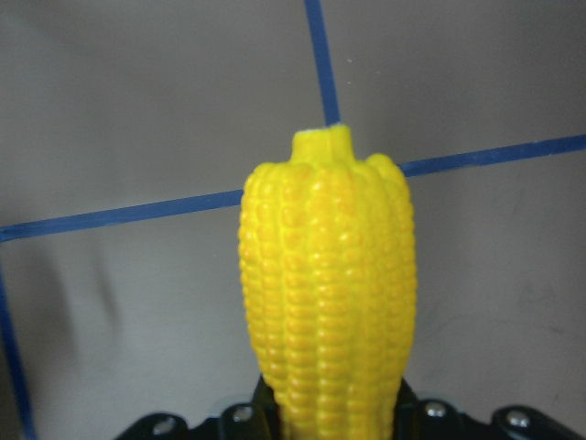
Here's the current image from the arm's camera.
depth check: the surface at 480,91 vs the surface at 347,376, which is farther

surface at 480,91

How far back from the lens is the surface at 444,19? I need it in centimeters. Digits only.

26.8

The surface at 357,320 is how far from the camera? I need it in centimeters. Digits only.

10.9

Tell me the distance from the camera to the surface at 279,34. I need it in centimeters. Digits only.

27.0

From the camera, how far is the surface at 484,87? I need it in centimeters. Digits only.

27.0

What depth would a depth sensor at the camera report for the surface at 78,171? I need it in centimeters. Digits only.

27.9

